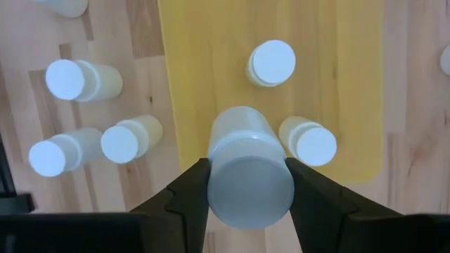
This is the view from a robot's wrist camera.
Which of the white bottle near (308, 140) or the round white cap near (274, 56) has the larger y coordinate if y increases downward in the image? the white bottle
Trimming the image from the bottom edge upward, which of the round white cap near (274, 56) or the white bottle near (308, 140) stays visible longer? the round white cap
